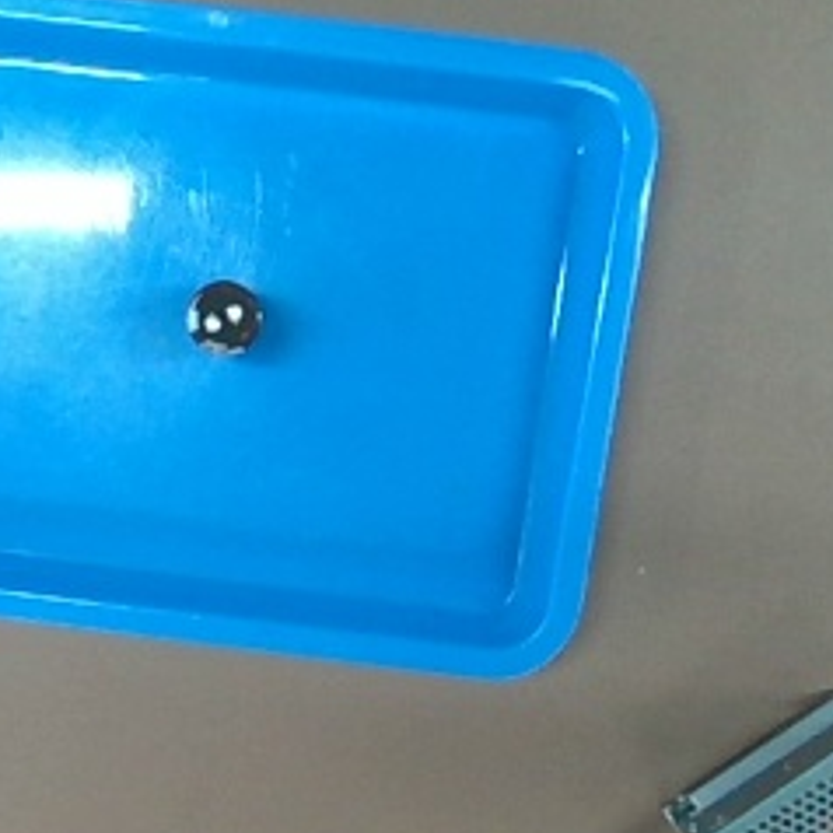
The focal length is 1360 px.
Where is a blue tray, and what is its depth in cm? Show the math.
Location: (369, 488)
Edge pixels: (194, 638), (267, 16)
Apparent span = sqrt((267 - 194)^2 + (638 - 16)^2) = 626 px
Actual span: about 26.2 cm
Distance from the camera = focal length * actual span / apparent span = 1360 * 26.2 / 626 = 56.9 cm
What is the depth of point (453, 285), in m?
0.593
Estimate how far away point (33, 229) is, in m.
0.595
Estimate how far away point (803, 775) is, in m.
0.588
